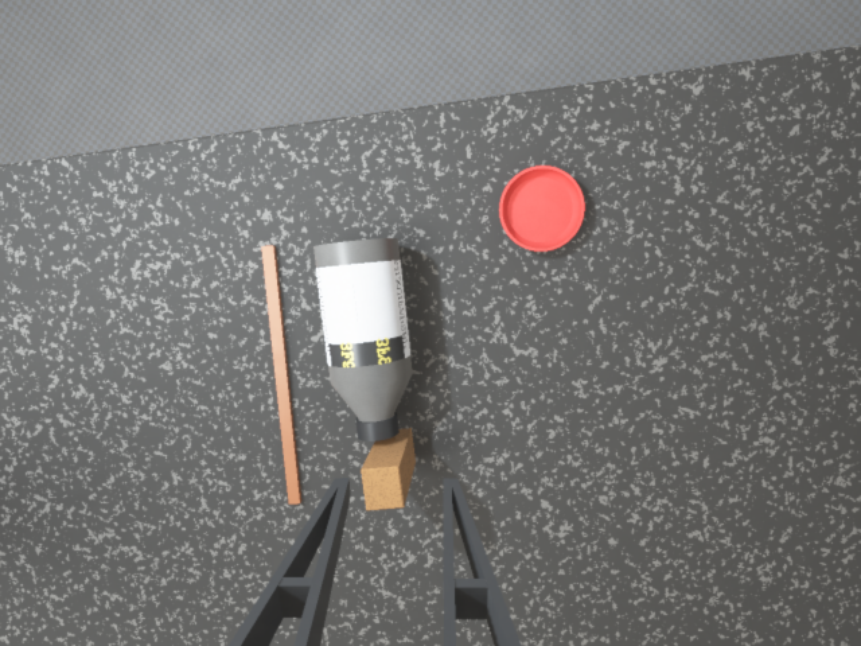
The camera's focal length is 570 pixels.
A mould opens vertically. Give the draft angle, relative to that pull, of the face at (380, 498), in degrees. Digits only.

90

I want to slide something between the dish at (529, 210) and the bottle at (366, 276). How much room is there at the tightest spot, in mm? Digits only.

74

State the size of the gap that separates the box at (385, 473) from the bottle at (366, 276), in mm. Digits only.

6

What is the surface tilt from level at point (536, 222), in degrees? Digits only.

0

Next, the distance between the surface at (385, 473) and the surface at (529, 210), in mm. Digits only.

207

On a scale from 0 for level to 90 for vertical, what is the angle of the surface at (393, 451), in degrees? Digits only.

90

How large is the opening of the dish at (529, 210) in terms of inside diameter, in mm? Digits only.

55

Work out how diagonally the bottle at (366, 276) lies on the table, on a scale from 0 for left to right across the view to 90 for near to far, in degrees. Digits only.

84

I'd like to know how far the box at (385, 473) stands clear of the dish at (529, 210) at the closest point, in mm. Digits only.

159

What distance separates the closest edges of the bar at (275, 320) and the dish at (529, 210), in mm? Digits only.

167

